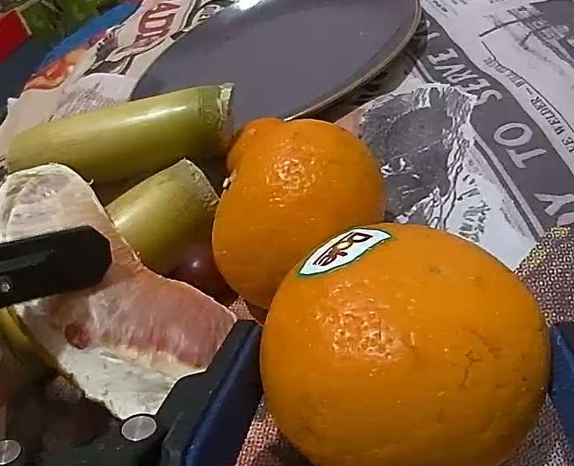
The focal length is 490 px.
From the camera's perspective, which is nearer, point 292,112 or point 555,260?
point 555,260

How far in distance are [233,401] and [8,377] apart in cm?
15.2

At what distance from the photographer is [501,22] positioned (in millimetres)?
244

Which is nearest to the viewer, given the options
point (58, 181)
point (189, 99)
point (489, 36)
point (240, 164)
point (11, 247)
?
point (11, 247)

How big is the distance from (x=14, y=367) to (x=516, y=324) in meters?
0.202

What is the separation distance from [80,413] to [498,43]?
26.2 cm

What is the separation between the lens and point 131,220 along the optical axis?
18.6 cm

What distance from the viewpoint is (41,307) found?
14.2 cm

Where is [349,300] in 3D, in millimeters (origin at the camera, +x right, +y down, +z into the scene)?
(12, 13, 93)

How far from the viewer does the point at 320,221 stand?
13.6 centimetres

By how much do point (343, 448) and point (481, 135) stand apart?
0.144 meters

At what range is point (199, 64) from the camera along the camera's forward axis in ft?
1.104

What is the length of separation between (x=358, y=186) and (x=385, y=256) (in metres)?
0.046

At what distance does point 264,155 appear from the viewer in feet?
0.479

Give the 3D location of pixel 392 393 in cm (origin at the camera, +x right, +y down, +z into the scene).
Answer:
(1.8, 2.9, 8.4)

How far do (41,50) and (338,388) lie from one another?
132.0cm

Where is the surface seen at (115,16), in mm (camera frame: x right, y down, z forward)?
(-441, -508, 1074)

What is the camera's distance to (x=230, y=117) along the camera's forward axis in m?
0.205

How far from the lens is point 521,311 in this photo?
0.306ft

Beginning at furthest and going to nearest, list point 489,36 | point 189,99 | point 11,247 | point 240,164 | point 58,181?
1. point 489,36
2. point 189,99
3. point 58,181
4. point 240,164
5. point 11,247

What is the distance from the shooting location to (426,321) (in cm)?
8.7

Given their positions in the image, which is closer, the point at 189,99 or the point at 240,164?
the point at 240,164

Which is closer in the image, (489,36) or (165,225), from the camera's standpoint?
(165,225)
